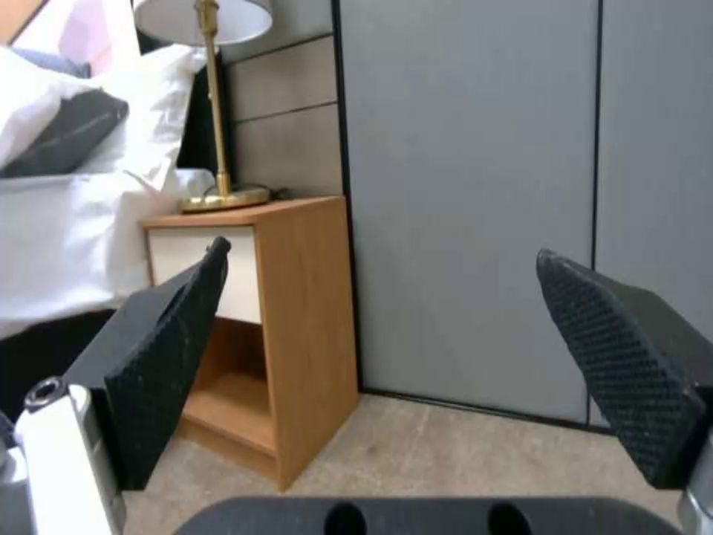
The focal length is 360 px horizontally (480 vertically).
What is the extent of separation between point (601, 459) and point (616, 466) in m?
0.03

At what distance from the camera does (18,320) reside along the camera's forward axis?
619 mm

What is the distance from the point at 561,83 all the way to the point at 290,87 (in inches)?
24.91

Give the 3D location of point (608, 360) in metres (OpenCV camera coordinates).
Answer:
(0.063, 0.018, 0.091)

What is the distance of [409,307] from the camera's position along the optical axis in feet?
3.04

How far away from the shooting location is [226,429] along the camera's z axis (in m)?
0.80

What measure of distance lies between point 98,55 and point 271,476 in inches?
44.88

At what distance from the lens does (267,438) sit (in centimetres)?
76.0

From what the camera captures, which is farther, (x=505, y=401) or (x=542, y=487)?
(x=505, y=401)

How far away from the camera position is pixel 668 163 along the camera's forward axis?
0.67m

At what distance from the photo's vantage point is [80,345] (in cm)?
74.3

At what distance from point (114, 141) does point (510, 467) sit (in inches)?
41.05

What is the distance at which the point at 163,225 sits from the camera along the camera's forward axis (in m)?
0.77

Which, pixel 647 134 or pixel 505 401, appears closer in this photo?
pixel 647 134

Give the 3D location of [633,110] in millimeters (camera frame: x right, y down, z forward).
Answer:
(519, -221, 675)

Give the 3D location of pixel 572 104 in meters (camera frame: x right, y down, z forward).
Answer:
(0.427, -0.242, 0.714)

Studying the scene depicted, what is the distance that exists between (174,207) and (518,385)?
88.5 cm

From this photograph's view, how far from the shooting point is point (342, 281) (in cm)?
88.2

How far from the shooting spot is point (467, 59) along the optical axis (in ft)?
2.56

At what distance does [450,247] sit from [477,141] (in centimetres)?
18.8

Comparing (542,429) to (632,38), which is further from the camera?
(542,429)
